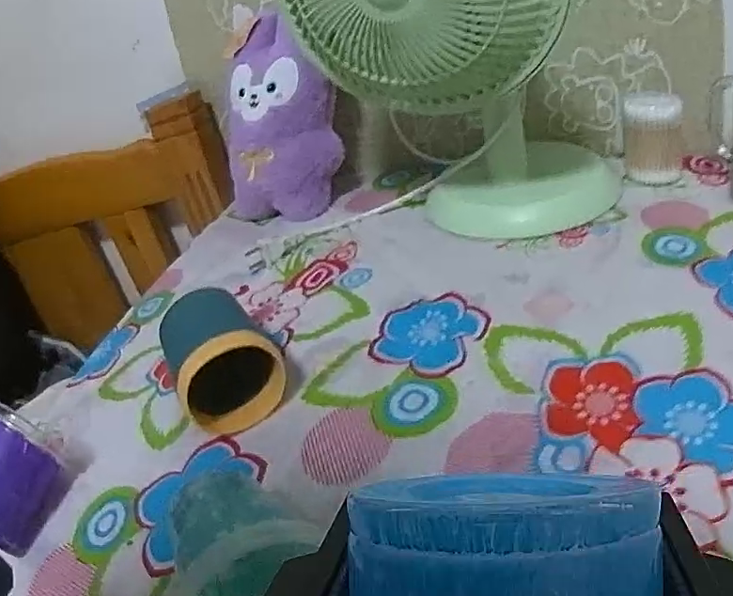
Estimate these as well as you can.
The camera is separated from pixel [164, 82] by 68 cm.
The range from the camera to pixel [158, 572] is 27 cm.
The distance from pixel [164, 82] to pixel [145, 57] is 5 cm.
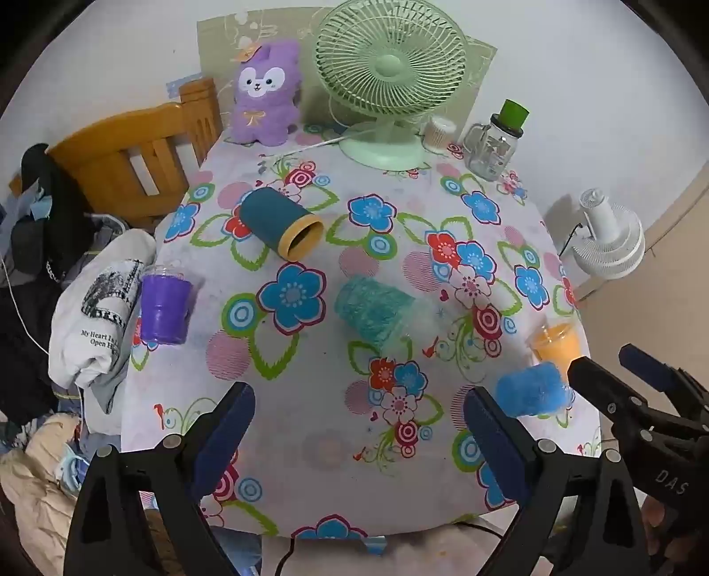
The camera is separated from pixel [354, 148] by 45 cm.
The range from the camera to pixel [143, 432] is 22 cm.
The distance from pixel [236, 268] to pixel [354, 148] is 32 cm.
